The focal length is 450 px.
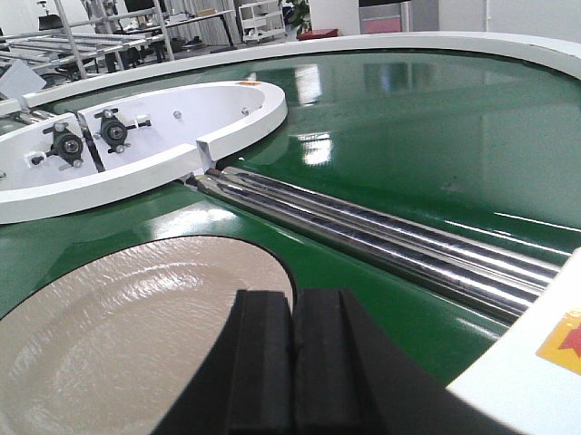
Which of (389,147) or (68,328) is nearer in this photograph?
(68,328)

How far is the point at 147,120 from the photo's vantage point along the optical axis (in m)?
1.103

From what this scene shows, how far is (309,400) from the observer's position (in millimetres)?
79

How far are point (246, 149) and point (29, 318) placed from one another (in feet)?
1.460

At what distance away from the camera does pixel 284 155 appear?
674mm

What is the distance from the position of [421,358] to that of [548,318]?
86mm

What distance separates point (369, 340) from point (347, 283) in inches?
11.23

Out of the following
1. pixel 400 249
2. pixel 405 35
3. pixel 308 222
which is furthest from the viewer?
pixel 405 35

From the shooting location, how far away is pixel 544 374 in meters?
0.226

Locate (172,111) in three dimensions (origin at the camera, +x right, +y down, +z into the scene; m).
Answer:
(-0.279, -0.230, 1.112)

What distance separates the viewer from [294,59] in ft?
4.699

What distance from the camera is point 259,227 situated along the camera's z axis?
485mm

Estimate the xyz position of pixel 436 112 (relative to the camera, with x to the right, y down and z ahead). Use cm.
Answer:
(24.0, -14.7, 72.3)

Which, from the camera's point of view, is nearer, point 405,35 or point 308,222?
point 308,222

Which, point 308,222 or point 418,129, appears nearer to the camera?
point 308,222

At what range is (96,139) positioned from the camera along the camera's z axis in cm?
106.6

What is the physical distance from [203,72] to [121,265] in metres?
1.274

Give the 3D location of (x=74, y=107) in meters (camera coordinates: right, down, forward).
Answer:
(-0.621, -0.285, 1.335)

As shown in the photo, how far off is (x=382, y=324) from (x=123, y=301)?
0.201m

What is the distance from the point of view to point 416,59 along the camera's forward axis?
1.119 metres

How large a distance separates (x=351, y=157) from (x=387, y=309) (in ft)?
1.032

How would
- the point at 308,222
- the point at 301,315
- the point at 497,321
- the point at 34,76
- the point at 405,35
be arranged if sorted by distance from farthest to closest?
1. the point at 34,76
2. the point at 405,35
3. the point at 308,222
4. the point at 497,321
5. the point at 301,315

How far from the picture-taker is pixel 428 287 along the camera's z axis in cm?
35.5
